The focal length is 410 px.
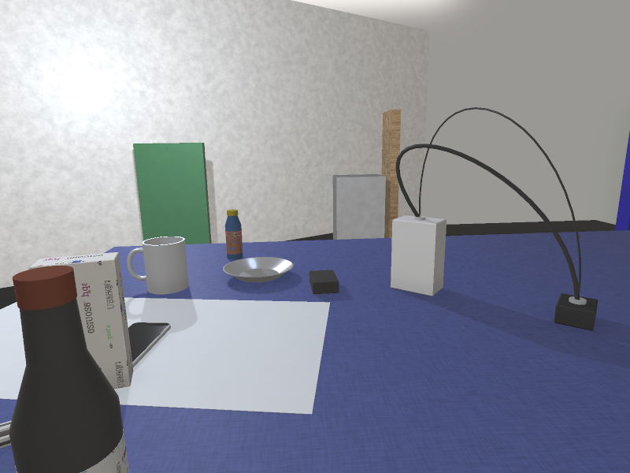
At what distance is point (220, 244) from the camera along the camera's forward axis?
1289mm

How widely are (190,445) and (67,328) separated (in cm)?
24.6

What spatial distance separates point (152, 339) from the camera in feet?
2.099

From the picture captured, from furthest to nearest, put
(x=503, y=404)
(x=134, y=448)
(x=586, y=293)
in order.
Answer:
(x=586, y=293) → (x=503, y=404) → (x=134, y=448)

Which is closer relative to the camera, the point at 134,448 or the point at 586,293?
the point at 134,448

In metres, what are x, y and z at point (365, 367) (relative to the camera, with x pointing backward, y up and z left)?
(-0.565, -0.182, -0.069)

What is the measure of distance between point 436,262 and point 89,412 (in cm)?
69.1

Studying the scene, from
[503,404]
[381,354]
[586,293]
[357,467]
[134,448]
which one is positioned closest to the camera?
[357,467]

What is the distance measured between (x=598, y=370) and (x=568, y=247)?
0.754 metres

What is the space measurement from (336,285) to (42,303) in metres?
0.654

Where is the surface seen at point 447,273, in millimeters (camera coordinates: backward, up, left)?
(-972, -87, -316)

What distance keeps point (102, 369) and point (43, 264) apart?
14.8 centimetres

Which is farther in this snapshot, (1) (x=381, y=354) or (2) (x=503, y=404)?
(1) (x=381, y=354)

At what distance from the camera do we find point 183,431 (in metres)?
0.444

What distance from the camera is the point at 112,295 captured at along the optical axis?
499 millimetres

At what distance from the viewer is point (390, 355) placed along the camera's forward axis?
598mm

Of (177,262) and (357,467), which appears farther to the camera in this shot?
(177,262)

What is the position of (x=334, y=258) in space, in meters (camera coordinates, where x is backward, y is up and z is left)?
(-1.116, -0.059, -0.053)

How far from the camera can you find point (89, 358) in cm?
25.5

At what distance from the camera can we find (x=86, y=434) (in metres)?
0.240

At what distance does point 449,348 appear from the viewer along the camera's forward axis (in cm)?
61.4

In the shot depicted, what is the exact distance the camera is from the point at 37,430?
231mm

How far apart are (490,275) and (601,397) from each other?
475 mm
